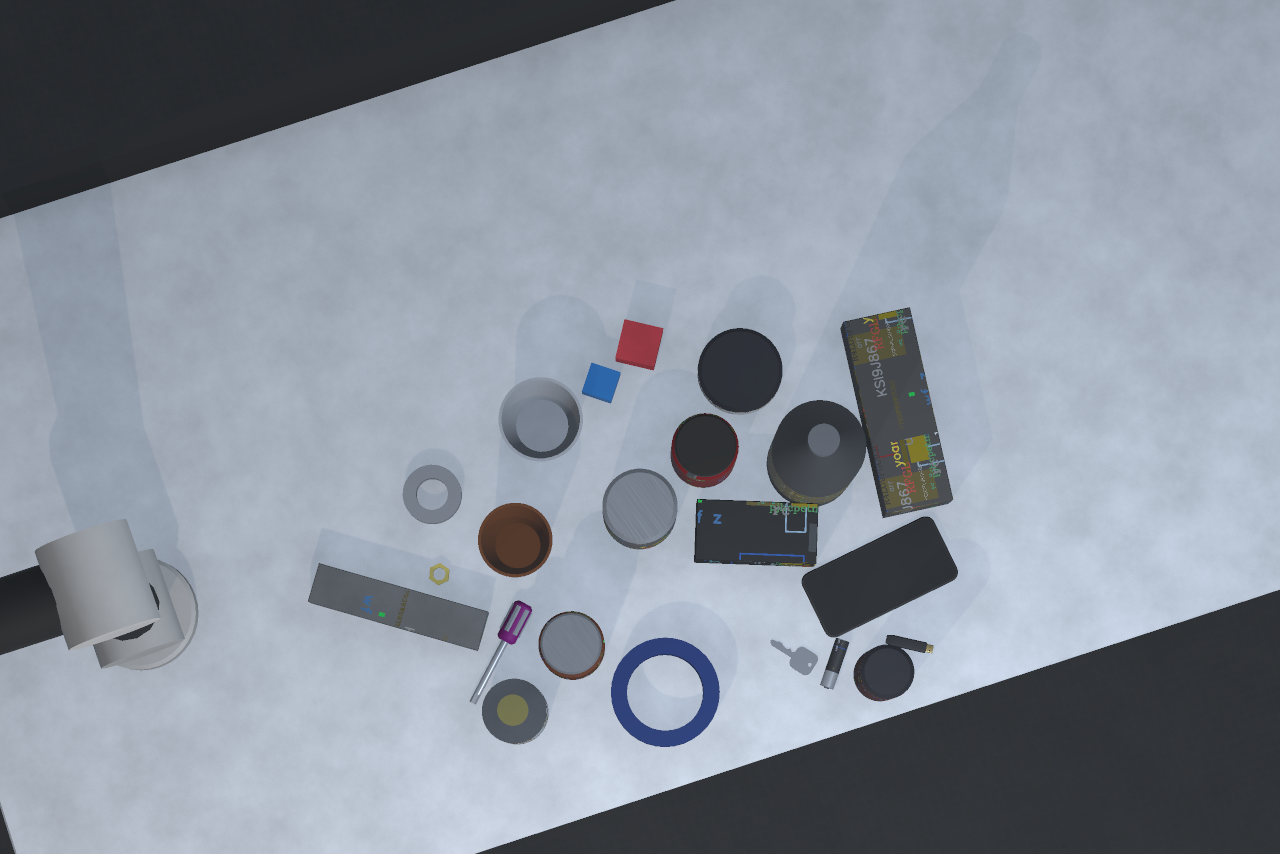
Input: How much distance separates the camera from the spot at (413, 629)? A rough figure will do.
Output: 4.4 meters.
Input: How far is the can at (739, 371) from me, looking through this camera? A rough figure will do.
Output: 4.4 meters.
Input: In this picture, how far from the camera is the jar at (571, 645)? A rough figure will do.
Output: 4.3 meters.
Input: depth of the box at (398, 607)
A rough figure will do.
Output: 4.4 meters.
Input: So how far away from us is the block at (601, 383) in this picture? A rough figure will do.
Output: 4.4 meters.
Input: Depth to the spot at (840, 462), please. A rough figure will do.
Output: 4.2 meters.
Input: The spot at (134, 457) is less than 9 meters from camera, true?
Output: Yes.
